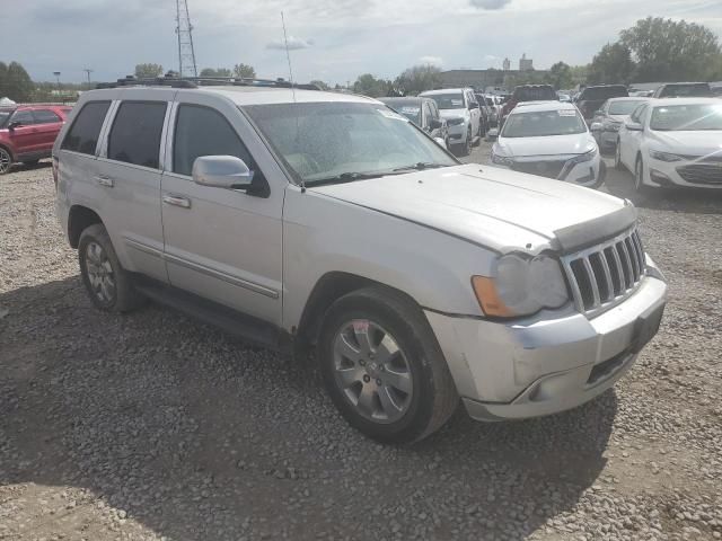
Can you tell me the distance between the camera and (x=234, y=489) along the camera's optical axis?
2.88 meters

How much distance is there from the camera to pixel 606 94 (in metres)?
23.3

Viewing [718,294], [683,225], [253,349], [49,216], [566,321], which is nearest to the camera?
[566,321]

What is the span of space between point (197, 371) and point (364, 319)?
1627 mm

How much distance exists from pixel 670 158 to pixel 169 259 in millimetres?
7956

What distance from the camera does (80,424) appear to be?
348 cm

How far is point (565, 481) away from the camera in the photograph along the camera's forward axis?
287 cm

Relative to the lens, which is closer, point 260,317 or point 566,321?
point 566,321

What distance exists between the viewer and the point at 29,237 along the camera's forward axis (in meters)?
8.15

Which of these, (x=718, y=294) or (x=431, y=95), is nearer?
(x=718, y=294)

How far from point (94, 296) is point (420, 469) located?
11.5 ft

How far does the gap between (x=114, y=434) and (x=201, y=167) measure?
1.56 metres

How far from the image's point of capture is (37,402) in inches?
148

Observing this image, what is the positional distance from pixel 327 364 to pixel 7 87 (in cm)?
5959

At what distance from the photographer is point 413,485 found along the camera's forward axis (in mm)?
2885

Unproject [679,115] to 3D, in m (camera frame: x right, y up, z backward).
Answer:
(5.40, 2.63, -10.20)

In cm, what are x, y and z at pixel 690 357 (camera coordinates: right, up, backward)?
(223, -59, -407)

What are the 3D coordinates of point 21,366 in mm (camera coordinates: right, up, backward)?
(-2398, -682, -4262)

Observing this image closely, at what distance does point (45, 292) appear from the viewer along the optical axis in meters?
5.82

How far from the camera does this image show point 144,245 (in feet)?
14.4

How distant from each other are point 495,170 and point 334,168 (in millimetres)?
1208

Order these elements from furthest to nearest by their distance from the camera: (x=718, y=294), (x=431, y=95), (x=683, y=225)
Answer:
(x=431, y=95)
(x=683, y=225)
(x=718, y=294)

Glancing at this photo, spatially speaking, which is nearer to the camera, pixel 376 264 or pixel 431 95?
pixel 376 264
